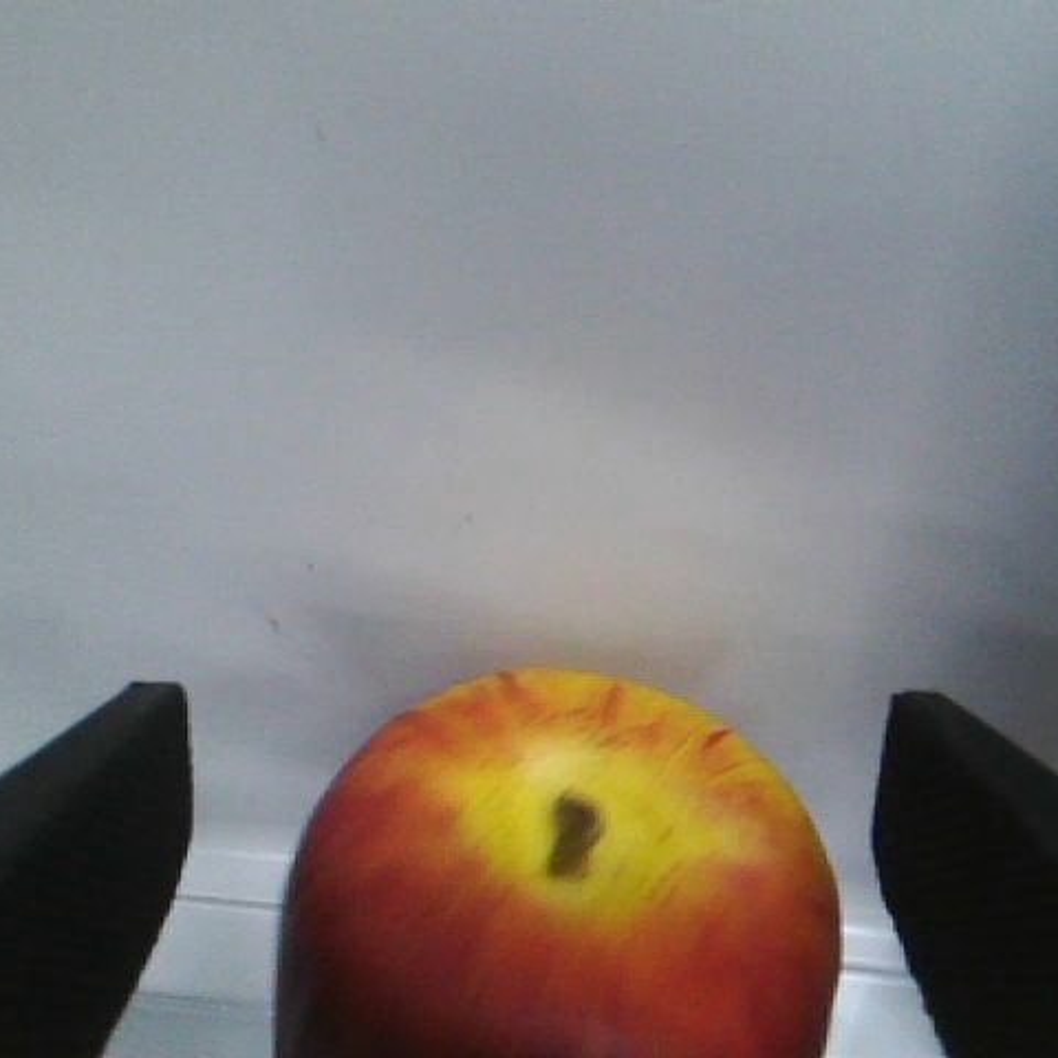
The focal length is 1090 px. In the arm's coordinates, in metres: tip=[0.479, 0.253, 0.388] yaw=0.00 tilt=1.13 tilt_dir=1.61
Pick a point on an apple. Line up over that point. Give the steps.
Apple: at (558, 882)
Going straight down, the gripper lands at: (551, 823)
Offset right in the image ≈ 0.000 m
Offset up in the image ≈ -0.008 m
Image right, in the arm's axes = (cos(yaw), sin(yaw)) = (cos(0.00), sin(0.00)) = (1.000, 0.000)
Image up, in the arm's axes = (-sin(yaw), cos(yaw)) = (0.000, 1.000)
Move = offset right · image right + offset up · image up = 0.000 · (1.000, 0.000) + (-0.008) · (0.000, 1.000) = (0.000, -0.008) m
Goal = tip + move = (0.479, 0.253) + (0.000, -0.008) = (0.479, 0.245) m
Distance to move = √(0.000² + (-0.008)²) = 0.008 m
Lined up before moving (within 0.02 m)? 0.008 < 0.02, so yes
